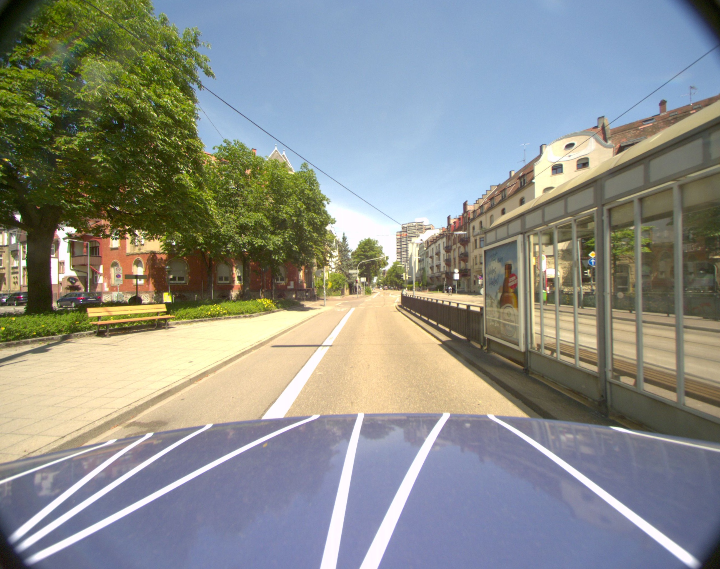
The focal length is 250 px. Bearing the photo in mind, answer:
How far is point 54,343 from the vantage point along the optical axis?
21.8 ft

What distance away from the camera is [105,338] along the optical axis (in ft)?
25.0

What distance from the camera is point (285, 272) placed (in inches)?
1315

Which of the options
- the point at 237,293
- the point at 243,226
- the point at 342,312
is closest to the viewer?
the point at 243,226

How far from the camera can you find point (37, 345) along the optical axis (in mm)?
6361

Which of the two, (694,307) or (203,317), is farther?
(203,317)

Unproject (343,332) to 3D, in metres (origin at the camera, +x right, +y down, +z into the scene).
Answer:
(-0.67, 1.73, 9.69)

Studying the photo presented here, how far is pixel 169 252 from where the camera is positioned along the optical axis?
25791 mm

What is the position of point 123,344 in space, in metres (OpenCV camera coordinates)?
(-6.67, 1.60, 7.08)

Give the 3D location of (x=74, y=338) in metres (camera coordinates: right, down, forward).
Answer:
(-8.16, 1.46, 7.20)

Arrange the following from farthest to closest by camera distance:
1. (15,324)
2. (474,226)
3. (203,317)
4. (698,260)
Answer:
(474,226), (203,317), (15,324), (698,260)

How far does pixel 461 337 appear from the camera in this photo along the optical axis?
6742 mm

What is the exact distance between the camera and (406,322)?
38.6 ft

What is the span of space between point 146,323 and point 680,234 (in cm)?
1127

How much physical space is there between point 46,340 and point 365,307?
17.1m

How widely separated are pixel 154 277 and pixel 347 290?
28370 millimetres

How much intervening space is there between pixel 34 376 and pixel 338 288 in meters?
36.6

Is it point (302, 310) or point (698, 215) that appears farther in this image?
point (302, 310)

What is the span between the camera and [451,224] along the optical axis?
66.6 metres

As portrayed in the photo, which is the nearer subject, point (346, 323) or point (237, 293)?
point (346, 323)

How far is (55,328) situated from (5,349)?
998mm

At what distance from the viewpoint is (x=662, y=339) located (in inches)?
287

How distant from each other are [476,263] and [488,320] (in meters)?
48.3
